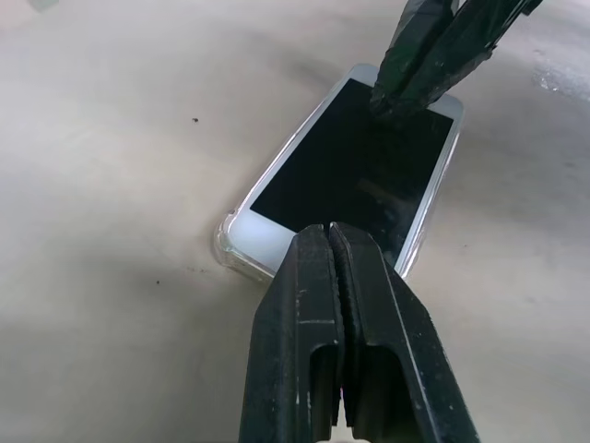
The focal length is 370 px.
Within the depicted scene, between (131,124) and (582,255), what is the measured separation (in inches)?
7.10

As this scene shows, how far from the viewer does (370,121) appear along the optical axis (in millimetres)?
150

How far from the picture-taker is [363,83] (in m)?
0.166

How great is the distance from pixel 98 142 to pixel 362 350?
0.123m

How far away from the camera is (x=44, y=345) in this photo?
3.62 inches

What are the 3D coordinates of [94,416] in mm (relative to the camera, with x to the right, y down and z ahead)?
(-48, 46, 84)

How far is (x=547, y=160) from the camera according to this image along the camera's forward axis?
6.58 inches

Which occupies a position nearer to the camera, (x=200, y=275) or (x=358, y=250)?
(x=358, y=250)

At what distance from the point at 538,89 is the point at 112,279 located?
0.238m

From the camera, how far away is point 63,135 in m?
0.133

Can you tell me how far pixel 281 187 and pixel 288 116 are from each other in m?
0.042

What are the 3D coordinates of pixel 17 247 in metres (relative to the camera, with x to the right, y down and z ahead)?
(-0.082, 0.007, 0.105)

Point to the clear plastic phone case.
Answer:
(223, 248)

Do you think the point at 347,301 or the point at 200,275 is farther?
the point at 200,275

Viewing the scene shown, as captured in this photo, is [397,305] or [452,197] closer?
[397,305]

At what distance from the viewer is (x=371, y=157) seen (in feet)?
0.455

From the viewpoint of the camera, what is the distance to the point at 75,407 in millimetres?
85

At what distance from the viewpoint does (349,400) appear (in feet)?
0.207
